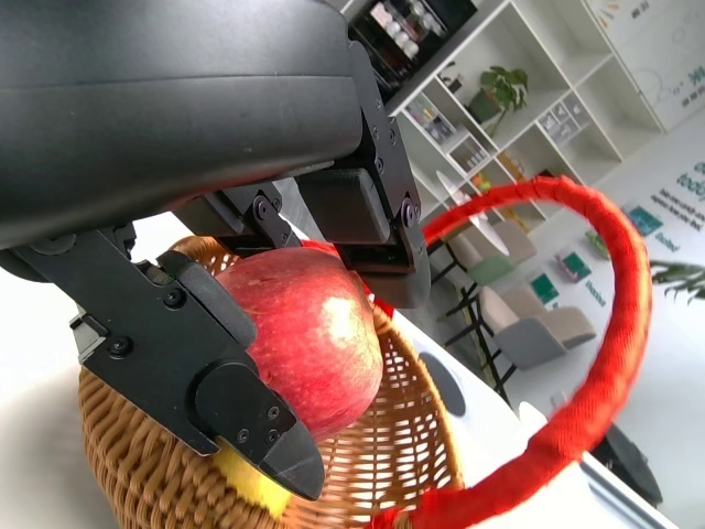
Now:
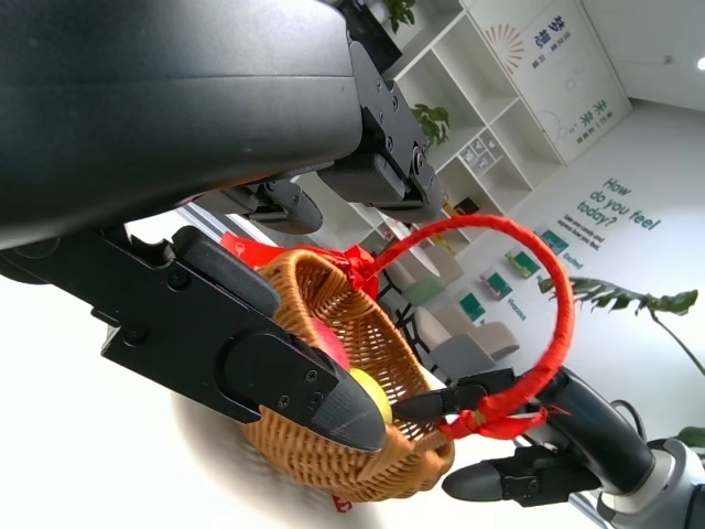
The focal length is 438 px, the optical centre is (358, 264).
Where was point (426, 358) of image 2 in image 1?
[490, 342]
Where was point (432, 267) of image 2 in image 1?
[500, 244]
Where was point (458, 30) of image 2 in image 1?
out of view
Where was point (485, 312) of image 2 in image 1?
[558, 295]
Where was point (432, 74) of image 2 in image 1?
[511, 31]
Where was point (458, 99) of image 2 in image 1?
[540, 59]
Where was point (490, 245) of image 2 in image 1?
[568, 222]
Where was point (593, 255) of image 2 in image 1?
[692, 236]
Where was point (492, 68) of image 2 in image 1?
[582, 21]
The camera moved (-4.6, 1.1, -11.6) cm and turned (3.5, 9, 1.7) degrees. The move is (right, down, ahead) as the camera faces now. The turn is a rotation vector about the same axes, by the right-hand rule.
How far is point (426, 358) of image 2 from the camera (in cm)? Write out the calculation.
Match in image 1: (490, 342)
Lens distortion: small
Corrected for the turn = (490, 342) rotated by (-3.5, -9, -1.7) degrees = (421, 364)
Parallax in y = 364 − 358 = 6 px, too small to triangulate
Estimated depth ≈ 340.2 cm
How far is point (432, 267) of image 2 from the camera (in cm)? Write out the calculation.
Match in image 1: (500, 244)
Lens distortion: small
Corrected for the turn = (500, 244) rotated by (-3.5, -9, -1.7) degrees = (427, 268)
Parallax in x = 427 − 432 = -5 px, too small to triangulate
Estimated depth ≈ 338.9 cm
